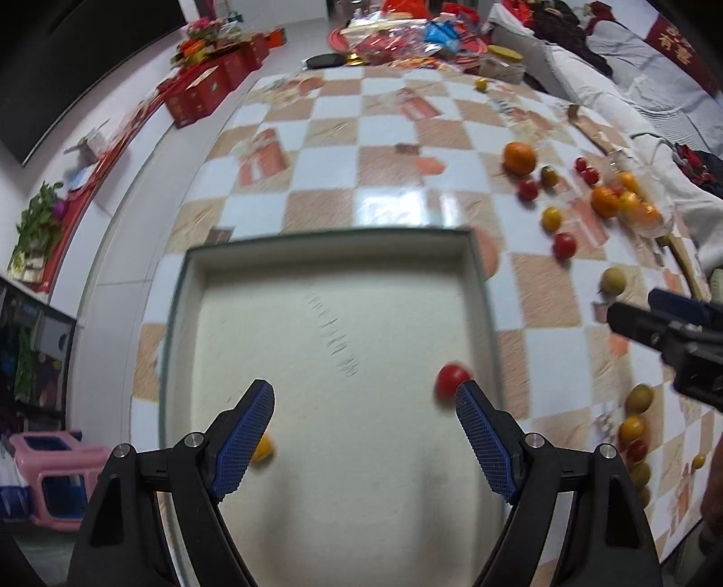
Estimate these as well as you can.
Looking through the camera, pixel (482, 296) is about 16.1 cm away.
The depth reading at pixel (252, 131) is 27.6 cm.
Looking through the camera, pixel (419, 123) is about 27.2 cm away.
